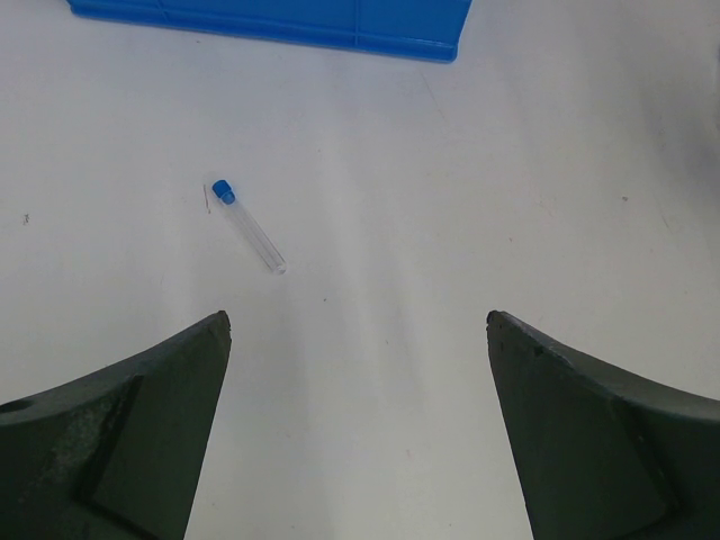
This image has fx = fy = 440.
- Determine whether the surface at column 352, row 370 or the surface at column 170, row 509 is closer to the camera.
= surface at column 170, row 509
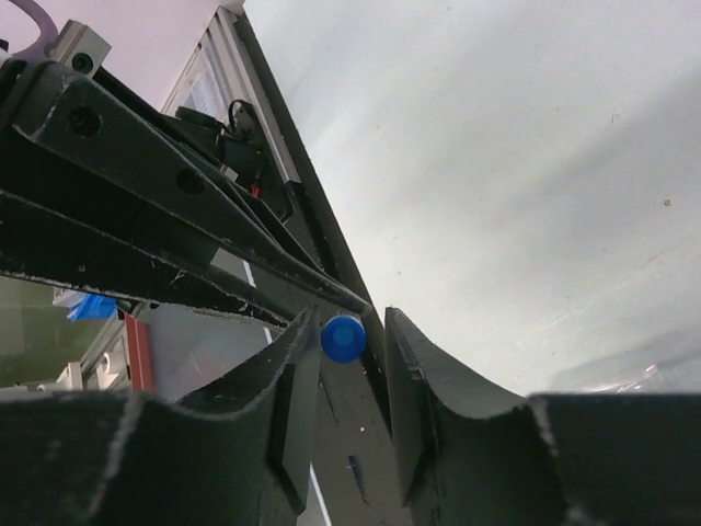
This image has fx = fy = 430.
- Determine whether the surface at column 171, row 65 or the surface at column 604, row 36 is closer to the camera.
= surface at column 604, row 36
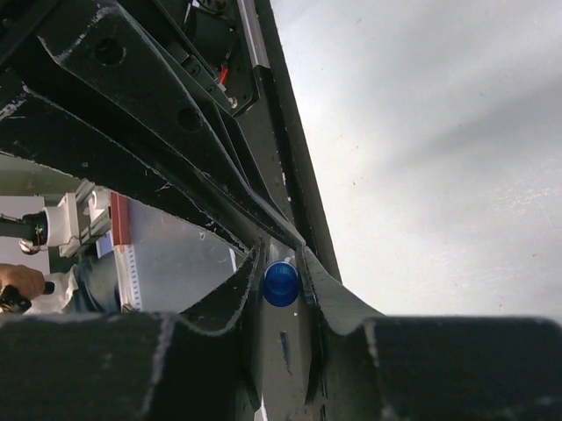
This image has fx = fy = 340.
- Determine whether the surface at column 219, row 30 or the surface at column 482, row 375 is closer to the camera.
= surface at column 482, row 375
